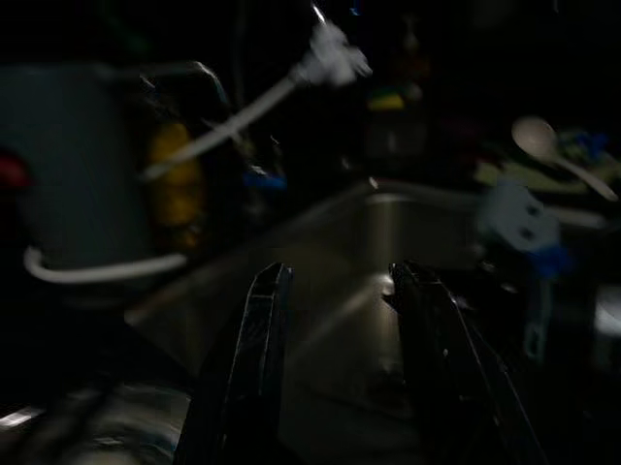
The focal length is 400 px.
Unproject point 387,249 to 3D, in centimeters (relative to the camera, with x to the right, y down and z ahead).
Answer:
(13.2, 3.5, 70.1)

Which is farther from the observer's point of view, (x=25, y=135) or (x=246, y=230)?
(x=246, y=230)

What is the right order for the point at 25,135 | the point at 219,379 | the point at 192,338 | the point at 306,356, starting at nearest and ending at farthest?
the point at 219,379, the point at 25,135, the point at 192,338, the point at 306,356

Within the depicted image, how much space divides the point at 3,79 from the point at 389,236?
0.555 meters

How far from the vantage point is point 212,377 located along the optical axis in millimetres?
70

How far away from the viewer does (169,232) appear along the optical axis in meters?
0.513

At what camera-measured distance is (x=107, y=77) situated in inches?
14.10

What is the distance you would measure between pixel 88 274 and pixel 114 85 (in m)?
0.182

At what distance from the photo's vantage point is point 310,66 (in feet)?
1.349

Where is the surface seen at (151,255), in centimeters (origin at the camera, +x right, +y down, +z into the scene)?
(-17.8, 2.8, 43.3)

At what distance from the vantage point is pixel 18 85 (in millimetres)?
313

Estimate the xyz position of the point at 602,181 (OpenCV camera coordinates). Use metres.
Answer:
(0.436, -0.072, 0.589)

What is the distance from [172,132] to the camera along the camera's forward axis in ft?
1.609

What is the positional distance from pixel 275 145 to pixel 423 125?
1.290 ft

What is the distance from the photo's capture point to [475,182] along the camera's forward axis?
66.7 cm

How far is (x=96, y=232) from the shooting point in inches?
14.83

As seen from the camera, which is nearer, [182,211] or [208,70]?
[208,70]

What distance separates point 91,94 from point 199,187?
0.196 metres

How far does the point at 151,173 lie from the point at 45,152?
0.460 feet

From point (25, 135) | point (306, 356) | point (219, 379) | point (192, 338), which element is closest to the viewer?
point (219, 379)

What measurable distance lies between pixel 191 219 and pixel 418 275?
475mm

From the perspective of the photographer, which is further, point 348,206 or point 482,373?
point 348,206

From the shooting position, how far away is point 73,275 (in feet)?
1.190
